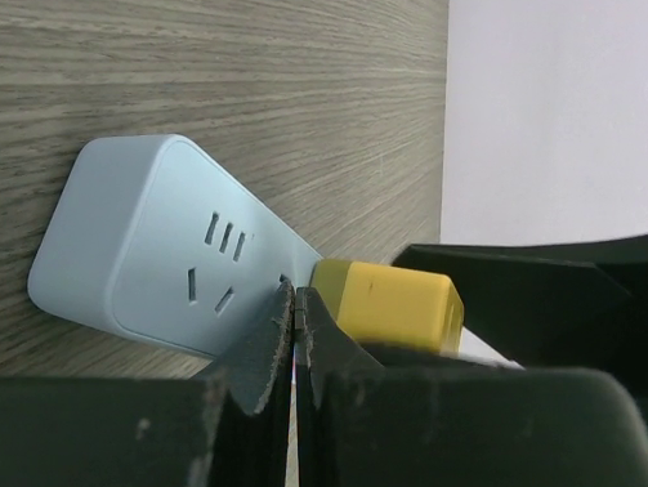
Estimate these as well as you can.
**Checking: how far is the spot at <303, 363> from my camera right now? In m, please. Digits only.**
0.087

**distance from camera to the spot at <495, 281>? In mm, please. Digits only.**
175

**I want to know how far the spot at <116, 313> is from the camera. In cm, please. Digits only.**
9.5

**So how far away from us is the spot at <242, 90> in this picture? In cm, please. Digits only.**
17.0

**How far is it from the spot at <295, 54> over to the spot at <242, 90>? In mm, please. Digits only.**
41

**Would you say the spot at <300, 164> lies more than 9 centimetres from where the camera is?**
Yes

